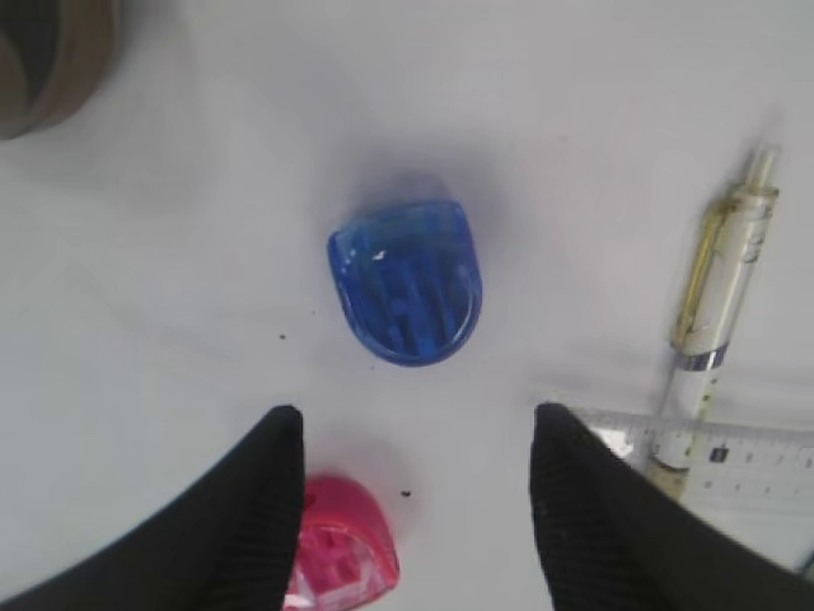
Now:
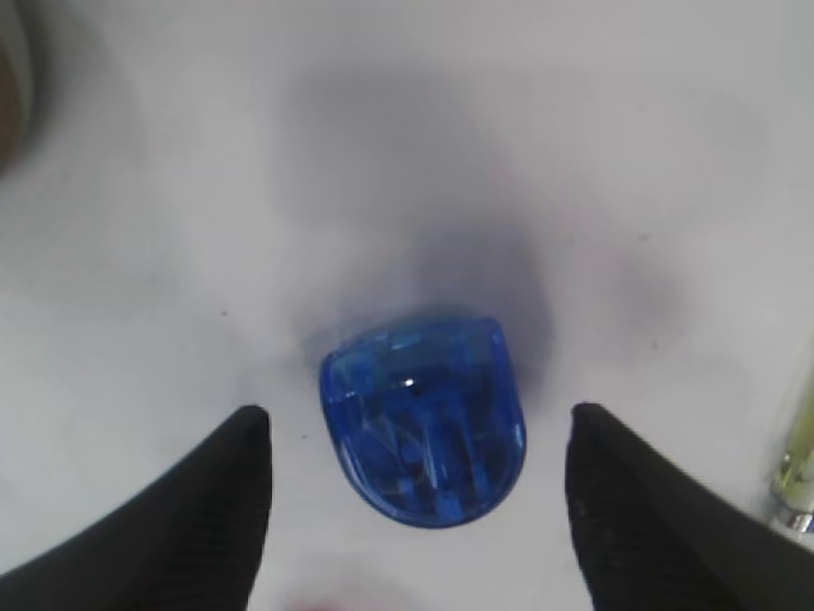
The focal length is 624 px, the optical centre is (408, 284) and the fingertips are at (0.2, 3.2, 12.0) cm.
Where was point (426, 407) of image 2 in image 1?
[408, 267]
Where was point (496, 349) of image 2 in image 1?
[459, 219]
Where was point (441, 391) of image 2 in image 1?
[420, 254]
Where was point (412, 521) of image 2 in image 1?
[399, 358]
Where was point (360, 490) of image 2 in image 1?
[361, 338]
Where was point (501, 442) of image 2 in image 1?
[464, 292]
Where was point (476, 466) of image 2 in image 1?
[446, 312]
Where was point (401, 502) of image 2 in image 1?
[391, 343]
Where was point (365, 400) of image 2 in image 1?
[363, 265]
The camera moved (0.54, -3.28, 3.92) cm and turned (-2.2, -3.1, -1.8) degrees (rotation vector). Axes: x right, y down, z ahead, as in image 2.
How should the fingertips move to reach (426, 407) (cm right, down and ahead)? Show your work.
Match in image 1: (408, 267)
Lens distortion: small
Corrected for the turn = (408, 267) rotated by (2.2, 3.1, 1.8) degrees = (443, 243)
Shift in y = 243 - 407 = -164 px
Pixels from centre = 243 - 284 = -41 px
Depth = (focal length × move down - pixels from centre × move ahead) / shift = (624 × (-3.28) - (-41) × 3.92) / (-164) = (-2046.72 - (-160.72)) / (-164) = -1886 / (-164) = 11.5 cm
Right of the camera = (x - centre x) × depth / focal length = (426 - 408) × 11.5 / 624 = 0.3 cm
Down from the camera = (y - centre y) × depth / focal length = (407 - 284) × 11.5 / 624 = 2.3 cm
Offset = (right, down, depth) - fingertips = (0.3, 2.3, 11.5) - (0.2, 3.2, 12.0) = (0.1, -0.9, -0.5) cm
Between the fingers? maybe
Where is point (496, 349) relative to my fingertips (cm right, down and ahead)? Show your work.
Match in image 1: (459, 219)
Lens distortion: small
Corrected for the turn = (459, 219) rotated by (2.2, 3.1, 1.8) degrees = (496, 196)
Shift in y = 196 - 349 = -153 px
Pixels from centre = 196 - 284 = -88 px
Depth = (focal length × move down - pixels from centre × move ahead) / shift = (624 × (-3.28) - (-88) × 3.92) / (-153) = (-2046.72 - (-344.96)) / (-153) = -1701.76 / (-153) = 11.1 cm
Right of the camera = (x - centre x) × depth / focal length = (496 - 408) × 11.1 / 624 = 1.6 cm
Down from the camera = (y - centre y) × depth / focal length = (349 - 284) × 11.1 / 624 = 1.2 cm
Offset = (right, down, depth) - fingertips = (1.6, 1.2, 11.1) - (0.2, 3.2, 12.0) = (1.4, -2.0, -0.9) cm
Between the fingers? no
